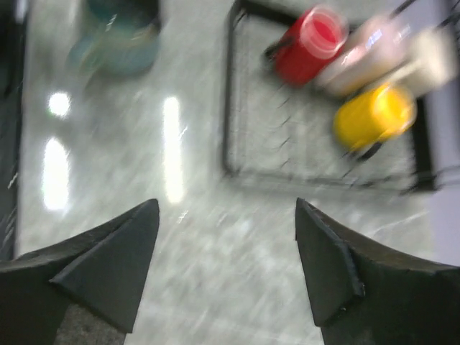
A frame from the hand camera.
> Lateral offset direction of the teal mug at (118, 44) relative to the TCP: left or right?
Left.
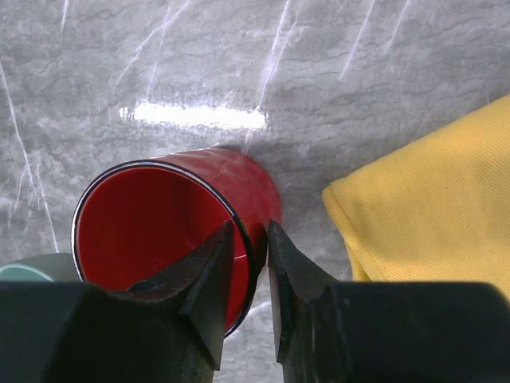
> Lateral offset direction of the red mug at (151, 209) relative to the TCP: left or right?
Left.
